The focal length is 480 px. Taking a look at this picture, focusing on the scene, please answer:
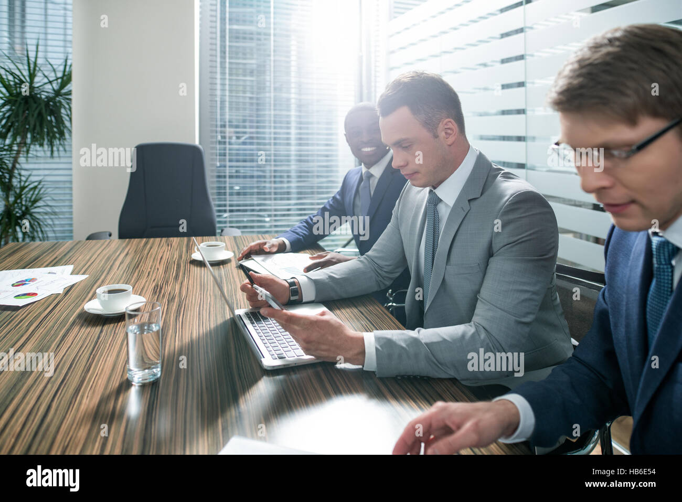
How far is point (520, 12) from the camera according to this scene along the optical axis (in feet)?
8.61

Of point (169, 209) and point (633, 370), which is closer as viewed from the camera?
point (633, 370)

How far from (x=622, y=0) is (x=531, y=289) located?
155 cm

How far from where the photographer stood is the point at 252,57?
4.00 m

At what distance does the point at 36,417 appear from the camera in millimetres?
806

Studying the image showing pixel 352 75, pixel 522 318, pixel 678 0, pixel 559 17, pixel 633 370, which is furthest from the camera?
pixel 352 75

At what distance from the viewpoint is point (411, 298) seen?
5.21 feet

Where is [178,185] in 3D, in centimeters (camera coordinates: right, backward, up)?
(-104, -307, 42)

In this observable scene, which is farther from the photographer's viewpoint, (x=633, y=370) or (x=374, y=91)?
(x=374, y=91)

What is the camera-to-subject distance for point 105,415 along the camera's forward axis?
812 mm

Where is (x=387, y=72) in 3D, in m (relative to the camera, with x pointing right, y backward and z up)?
(0.43, -4.46, 1.66)

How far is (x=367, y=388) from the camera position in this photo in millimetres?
913

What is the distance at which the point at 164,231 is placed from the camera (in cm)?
304

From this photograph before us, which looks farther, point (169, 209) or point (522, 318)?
point (169, 209)

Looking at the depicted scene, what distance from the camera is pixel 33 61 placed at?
12.4 feet

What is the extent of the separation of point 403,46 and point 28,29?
304 centimetres

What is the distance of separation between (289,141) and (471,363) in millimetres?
3466

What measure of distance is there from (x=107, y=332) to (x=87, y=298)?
1.11 ft

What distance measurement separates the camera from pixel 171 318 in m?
1.31

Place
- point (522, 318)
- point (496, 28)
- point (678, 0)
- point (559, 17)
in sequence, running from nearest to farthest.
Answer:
point (522, 318)
point (678, 0)
point (559, 17)
point (496, 28)

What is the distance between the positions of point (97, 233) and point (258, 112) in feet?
6.17

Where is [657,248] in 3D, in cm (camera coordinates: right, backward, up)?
(53, -81, 0)

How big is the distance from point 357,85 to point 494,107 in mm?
1773
